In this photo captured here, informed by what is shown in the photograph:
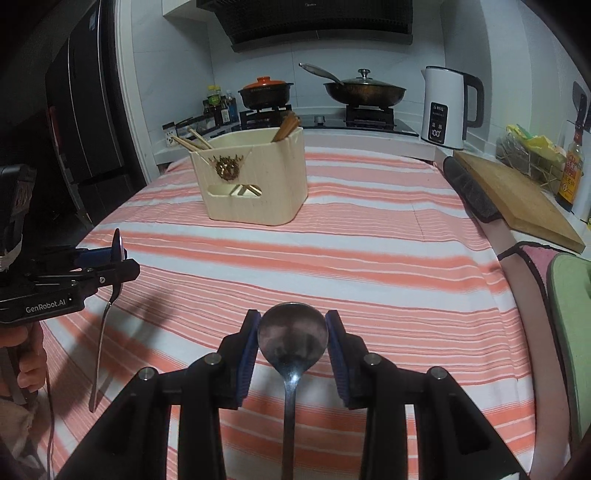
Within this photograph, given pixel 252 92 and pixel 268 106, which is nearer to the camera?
pixel 252 92

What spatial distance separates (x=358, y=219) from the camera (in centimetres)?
32.3

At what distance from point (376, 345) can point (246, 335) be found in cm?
13.7

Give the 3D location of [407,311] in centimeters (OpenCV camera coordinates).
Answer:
(11.5, 5.6, 19.9)

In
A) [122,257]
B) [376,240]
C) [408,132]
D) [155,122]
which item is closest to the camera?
[122,257]

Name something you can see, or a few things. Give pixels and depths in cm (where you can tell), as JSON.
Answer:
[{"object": "cream utensil holder", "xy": [255, 181], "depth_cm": 29.4}, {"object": "wooden cutting board", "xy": [517, 196]}]

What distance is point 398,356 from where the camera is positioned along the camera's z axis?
0.167m

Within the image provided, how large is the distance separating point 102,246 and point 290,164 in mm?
421

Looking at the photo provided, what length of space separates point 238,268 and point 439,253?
0.838 ft

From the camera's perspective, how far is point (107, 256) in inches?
6.41

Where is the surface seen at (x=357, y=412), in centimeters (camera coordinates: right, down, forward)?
(5.0, 11.9, 13.7)

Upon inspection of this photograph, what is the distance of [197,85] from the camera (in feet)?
2.841

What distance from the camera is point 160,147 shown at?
78.4 cm

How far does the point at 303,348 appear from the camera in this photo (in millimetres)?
96

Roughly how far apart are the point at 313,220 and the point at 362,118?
641mm

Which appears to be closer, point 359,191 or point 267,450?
point 267,450

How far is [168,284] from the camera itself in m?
0.262

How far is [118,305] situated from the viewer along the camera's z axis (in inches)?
9.34
